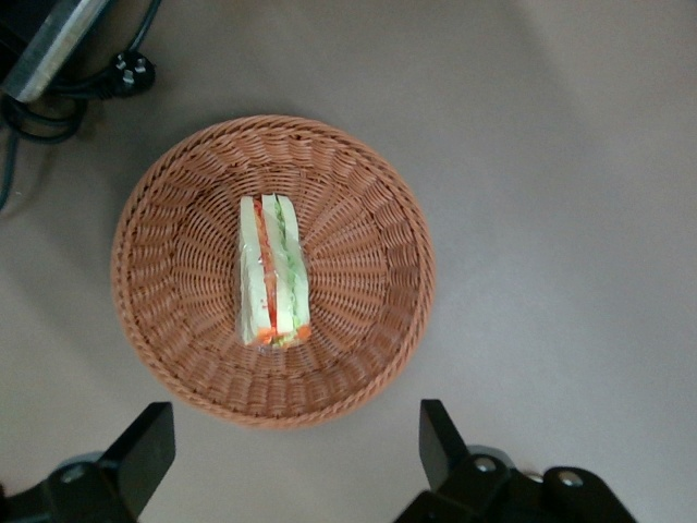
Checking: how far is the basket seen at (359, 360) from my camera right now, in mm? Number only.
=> 432
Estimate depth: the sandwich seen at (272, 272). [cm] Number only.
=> 34.3
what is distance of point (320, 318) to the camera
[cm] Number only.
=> 43.1
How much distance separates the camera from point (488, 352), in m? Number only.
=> 0.463
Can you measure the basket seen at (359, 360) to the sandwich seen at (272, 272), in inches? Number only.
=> 5.7
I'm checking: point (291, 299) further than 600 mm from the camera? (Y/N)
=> N.
